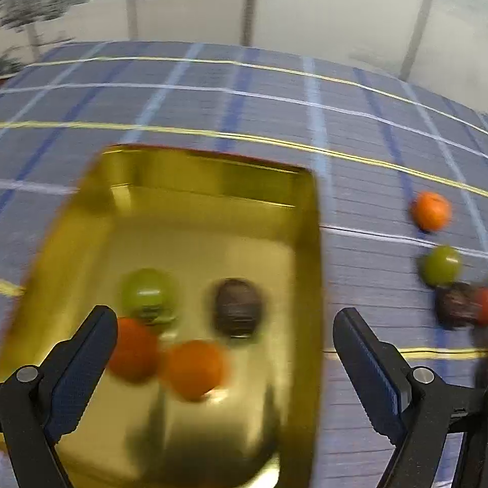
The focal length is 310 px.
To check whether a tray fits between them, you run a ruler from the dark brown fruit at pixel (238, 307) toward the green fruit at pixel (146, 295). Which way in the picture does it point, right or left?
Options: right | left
left
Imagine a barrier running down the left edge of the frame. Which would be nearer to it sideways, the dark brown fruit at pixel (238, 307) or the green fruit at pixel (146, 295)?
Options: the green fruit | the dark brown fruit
the green fruit
